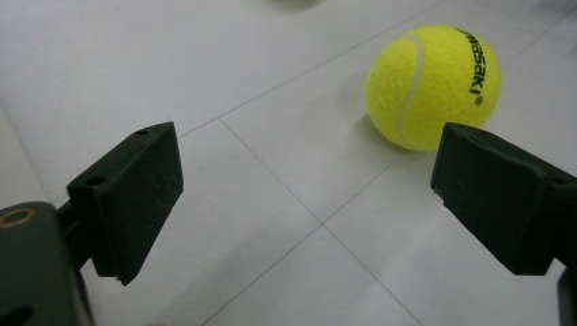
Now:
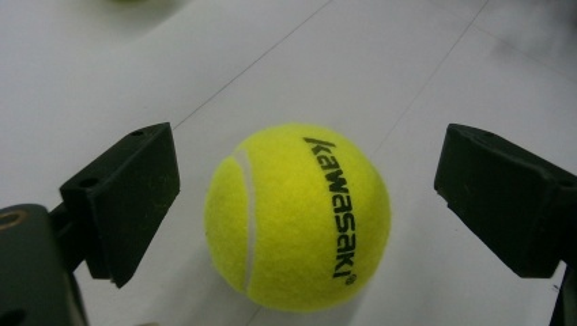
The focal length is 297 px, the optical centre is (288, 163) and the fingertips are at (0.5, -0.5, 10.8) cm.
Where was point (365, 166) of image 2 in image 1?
[494, 57]
